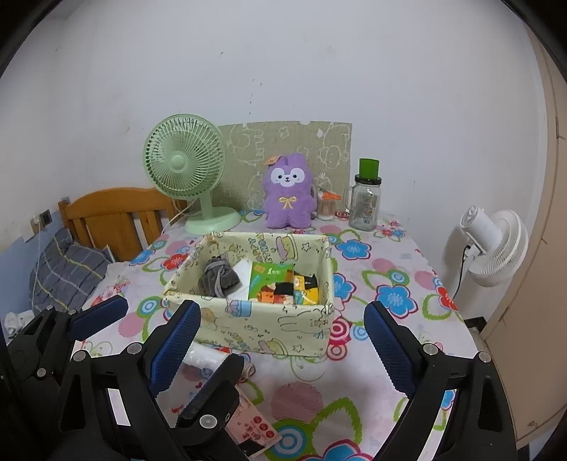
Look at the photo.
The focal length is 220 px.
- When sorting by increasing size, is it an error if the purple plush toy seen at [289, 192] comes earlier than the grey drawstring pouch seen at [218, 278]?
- Yes
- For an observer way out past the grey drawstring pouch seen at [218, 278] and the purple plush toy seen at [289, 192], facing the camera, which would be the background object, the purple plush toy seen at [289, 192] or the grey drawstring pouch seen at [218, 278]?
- The grey drawstring pouch
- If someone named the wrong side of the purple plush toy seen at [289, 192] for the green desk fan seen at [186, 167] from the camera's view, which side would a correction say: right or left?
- Left
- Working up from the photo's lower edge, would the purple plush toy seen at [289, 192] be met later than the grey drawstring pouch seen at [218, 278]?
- Yes
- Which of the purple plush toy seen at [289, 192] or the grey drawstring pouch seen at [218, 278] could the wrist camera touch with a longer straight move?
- The purple plush toy
